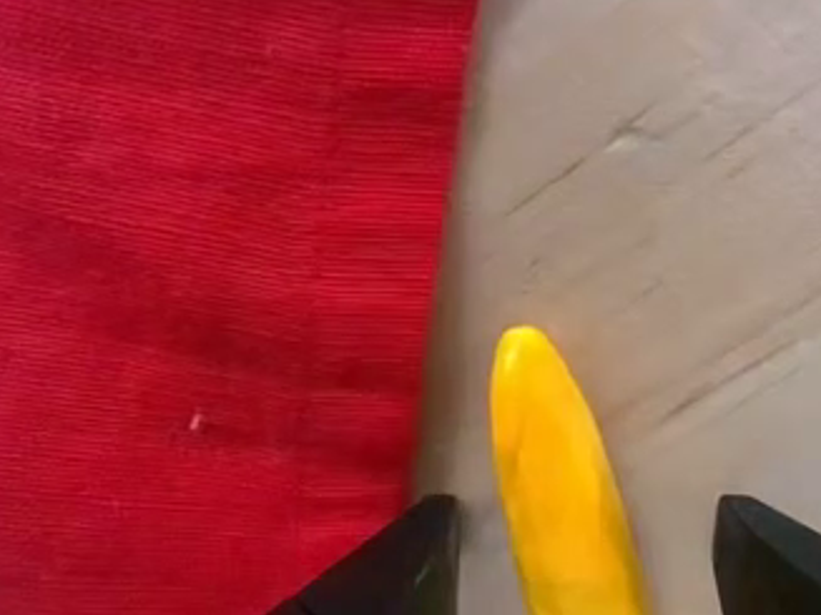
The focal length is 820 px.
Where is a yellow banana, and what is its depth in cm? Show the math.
Pixel: (553, 468)
Endpoints: (517, 567), (632, 539)
Span in the image = sqrt((632 - 517)^2 + (567 - 539)^2) = 118 px
True span: about 1.5 cm
Distance = focal length * true span / span in the image = 820 * 1.5 / 118 = 10.4 cm
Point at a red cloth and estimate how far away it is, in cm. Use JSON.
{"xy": [89, 141], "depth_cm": 8.7}
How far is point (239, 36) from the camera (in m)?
0.083
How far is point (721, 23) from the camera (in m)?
0.088
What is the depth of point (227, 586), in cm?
10.4
